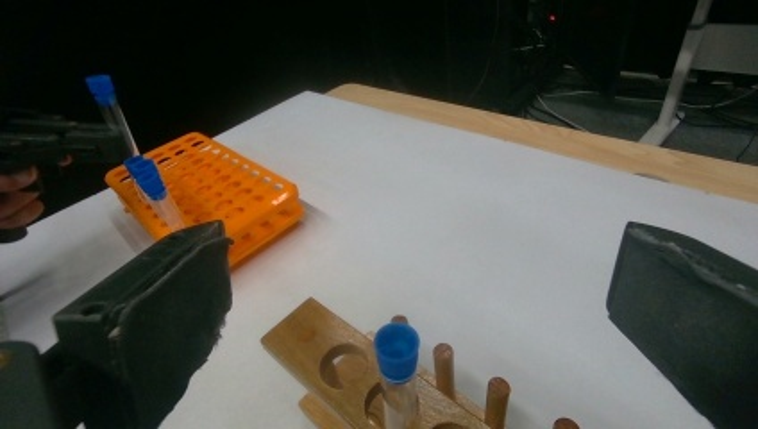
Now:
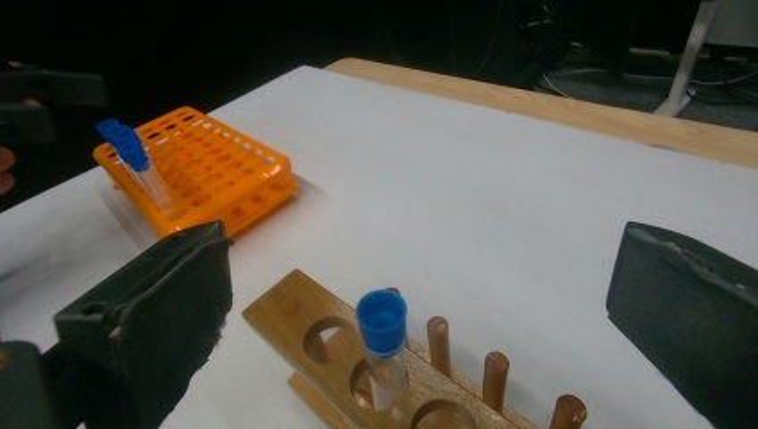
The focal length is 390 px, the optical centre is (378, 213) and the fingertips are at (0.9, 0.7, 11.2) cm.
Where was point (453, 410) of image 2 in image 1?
out of view
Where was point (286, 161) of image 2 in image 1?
[294, 188]
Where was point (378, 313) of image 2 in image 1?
[393, 344]
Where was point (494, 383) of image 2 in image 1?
[496, 407]
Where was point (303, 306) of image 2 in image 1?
[318, 333]
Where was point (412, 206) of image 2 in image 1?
[415, 233]
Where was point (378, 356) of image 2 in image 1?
[391, 383]
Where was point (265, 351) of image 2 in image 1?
[276, 374]
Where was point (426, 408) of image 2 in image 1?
out of view
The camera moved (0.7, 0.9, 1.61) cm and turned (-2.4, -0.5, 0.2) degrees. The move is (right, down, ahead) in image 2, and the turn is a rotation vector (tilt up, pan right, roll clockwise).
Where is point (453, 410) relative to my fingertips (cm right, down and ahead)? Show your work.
Match in image 1: out of view, so can't triangulate
Depth ≈ 14.1 cm
Right of the camera = (x - centre x) * depth / focal length = (453 - 378) * 14.1 / 390 = 2.7 cm
Down from the camera = (y - centre y) * depth / focal length = (410 - 213) * 14.1 / 390 = 7.1 cm
Offset = (right, down, depth) - fingertips = (2.7, 7.1, 14.1) - (0.9, 0.7, 11.2) = (1.8, 6.4, 2.9) cm
Between the fingers? no
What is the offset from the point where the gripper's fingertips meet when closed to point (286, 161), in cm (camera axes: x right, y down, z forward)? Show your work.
Match in image 1: (294, 188)
Lens distortion: small
Corrected for the turn = (294, 188) rotated by (2.4, 0.5, -0.2) degrees = (297, 172)
Shift in x = 297 - 286 = 11 px
Pixels from centre = 297 - 378 = -81 px
Depth = (focal length * move right - pixels from centre * move ahead) / shift = (390 * 0.7 - (-81) * 1.61) / 11 = (273 - (-130.41)) / 11 = 403.41 / 11 = 36.7 cm
Right of the camera = (x - centre x) * depth / focal length = (286 - 378) * 36.7 / 390 = -8.7 cm
Down from the camera = (y - centre y) * depth / focal length = (161 - 213) * 36.7 / 390 = -4.9 cm
Offset = (right, down, depth) - fingertips = (-8.7, -4.9, 36.7) - (0.9, 0.7, 11.2) = (-9.6, -5.6, 25.5) cm
Between the fingers? no
